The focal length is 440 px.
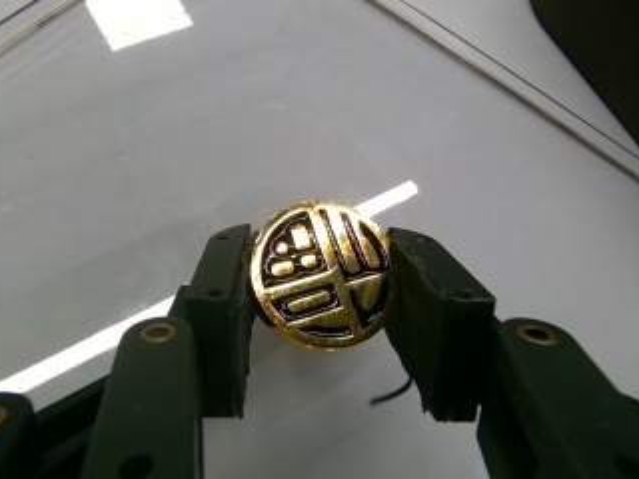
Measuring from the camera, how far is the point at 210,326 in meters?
0.07

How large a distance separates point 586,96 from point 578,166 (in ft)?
0.12

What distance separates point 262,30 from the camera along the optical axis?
160 millimetres

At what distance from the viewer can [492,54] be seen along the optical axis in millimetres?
184

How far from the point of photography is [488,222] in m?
0.15

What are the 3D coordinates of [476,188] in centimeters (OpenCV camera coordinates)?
(5.4, -1.8, 15.6)

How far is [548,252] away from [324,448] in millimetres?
100

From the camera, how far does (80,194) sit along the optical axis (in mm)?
122

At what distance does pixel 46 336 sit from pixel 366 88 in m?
0.13

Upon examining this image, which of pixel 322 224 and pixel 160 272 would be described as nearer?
pixel 322 224

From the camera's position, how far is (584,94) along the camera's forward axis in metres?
0.19

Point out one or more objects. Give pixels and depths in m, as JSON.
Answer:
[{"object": "round gold-and-black knob", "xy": [320, 274], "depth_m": 0.090}]

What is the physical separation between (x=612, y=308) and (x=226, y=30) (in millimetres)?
165

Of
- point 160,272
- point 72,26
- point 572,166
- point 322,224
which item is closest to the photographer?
point 322,224

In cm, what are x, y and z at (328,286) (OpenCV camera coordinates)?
(0.2, 1.0, 8.9)

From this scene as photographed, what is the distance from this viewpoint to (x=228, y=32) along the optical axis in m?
0.16

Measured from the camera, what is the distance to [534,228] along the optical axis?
0.16 metres

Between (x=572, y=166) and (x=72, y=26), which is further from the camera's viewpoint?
(x=572, y=166)
